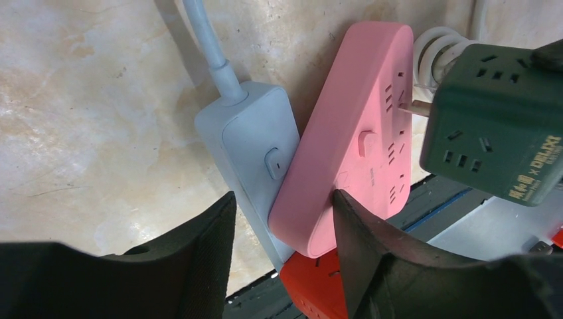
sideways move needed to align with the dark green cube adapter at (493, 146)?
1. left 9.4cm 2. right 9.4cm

2

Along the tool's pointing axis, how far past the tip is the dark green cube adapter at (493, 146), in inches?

0.2in

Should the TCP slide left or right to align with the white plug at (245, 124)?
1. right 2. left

2

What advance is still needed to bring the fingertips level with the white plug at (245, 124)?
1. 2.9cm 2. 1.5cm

2

